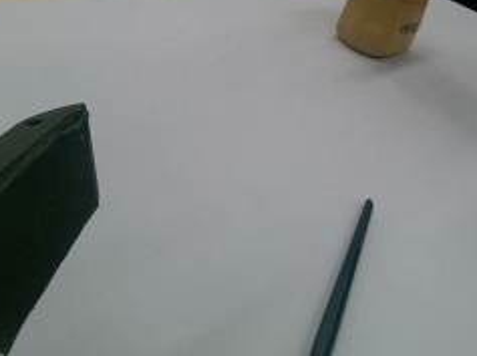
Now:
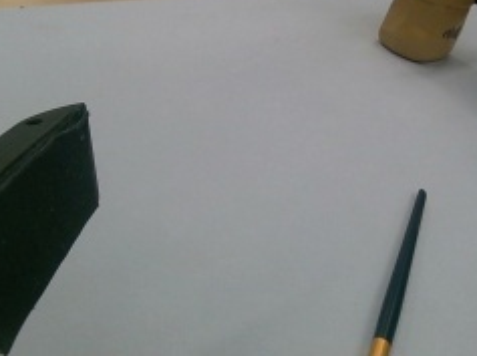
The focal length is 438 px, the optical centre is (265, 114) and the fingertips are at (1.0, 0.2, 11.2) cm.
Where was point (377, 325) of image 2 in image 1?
[318, 330]
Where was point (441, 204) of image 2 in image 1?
[391, 211]
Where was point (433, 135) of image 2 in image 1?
[387, 137]
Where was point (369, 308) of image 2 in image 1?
[313, 313]
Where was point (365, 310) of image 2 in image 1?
[310, 315]
